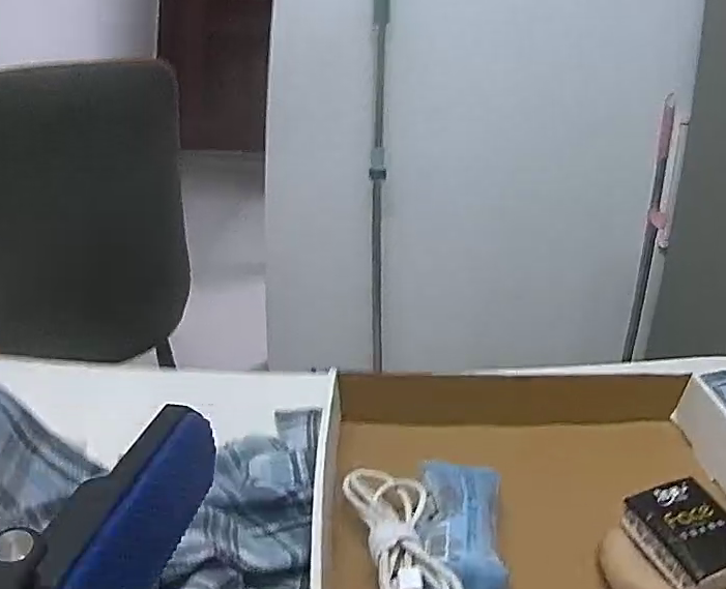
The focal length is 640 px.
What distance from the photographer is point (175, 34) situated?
3.699m

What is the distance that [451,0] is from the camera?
121.7cm

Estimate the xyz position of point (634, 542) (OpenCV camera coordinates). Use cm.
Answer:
(13.0, 12.9, 28.3)

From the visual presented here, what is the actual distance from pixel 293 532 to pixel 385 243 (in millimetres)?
1163

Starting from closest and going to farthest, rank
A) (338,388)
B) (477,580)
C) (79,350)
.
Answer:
(477,580) < (338,388) < (79,350)

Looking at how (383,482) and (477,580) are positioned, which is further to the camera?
(383,482)

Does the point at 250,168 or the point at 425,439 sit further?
the point at 250,168

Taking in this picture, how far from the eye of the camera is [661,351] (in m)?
1.433

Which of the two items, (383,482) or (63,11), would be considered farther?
(63,11)

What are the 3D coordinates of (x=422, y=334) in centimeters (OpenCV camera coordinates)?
(14.2, 9.8, 154.3)

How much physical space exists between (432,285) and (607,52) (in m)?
0.668

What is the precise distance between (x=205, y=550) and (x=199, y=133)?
13.080 feet

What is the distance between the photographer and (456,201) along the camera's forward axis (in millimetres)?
1398

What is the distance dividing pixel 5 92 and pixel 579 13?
1121mm

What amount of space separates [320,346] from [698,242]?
923 millimetres

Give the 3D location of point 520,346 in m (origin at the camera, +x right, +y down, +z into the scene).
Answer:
(0.388, 0.132, 1.548)

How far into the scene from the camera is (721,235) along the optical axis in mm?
1139

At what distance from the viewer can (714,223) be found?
1170 mm

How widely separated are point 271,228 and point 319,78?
357 mm

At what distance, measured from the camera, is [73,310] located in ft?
3.351

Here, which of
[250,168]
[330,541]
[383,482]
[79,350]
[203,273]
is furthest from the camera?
[250,168]

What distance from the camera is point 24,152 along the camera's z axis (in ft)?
2.775

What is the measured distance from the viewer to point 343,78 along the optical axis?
51.05 inches
